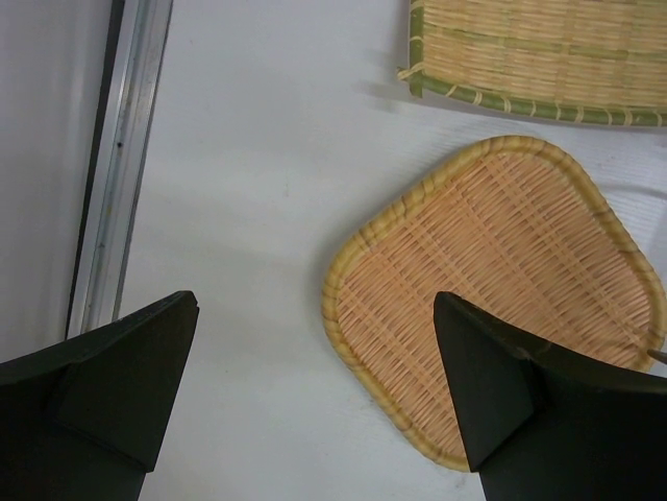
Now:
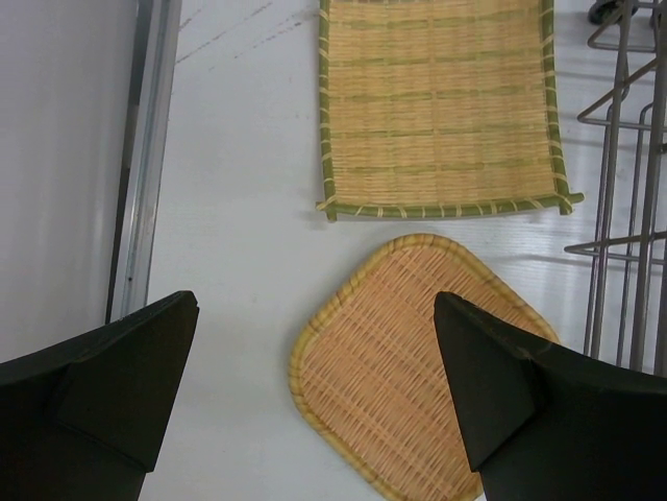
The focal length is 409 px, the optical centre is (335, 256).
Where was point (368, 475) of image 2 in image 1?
[402, 422]
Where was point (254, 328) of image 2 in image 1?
[282, 228]
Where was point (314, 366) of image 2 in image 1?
[355, 288]
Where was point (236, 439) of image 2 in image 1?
[243, 359]
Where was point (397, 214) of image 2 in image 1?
[499, 105]
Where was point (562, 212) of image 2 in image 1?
out of view
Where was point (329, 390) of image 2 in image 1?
[369, 319]
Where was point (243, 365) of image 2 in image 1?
[262, 273]
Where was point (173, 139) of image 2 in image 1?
out of view
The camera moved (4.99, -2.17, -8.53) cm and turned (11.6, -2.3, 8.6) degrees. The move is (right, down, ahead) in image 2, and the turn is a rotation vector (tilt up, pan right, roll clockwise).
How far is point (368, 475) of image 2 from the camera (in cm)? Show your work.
In image 1: (402, 422)
Lens distortion: small
Without the rotation = (402, 422) rotated by (-11.6, 2.3, -8.6) degrees = (461, 515)
Parallax in x = 461 - 368 = 93 px
Pixels from centre = 461 - 335 = 126 px
Depth = (focal length · move right - pixels from centre · move ahead) / parallax = (409 · 4.99 - 126 · (-8.53)) / 93 = (2040.91 - (-1074.78)) / 93 = 3115.69 / 93 = 33.5 cm
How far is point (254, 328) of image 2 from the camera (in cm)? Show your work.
In image 1: (282, 228)
Lens distortion: small
Without the rotation = (282, 228) rotated by (-11.6, 2.3, -8.6) degrees = (301, 318)
Parallax in x = 301 - 254 = 47 px
Pixels from centre = 301 - 335 = -34 px
Depth = (focal length · move right - pixels from centre · move ahead) / parallax = (409 · 4.99 - (-34) · (-8.53)) / 47 = (2040.91 - 290.02) / 47 = 1750.89 / 47 = 37.3 cm
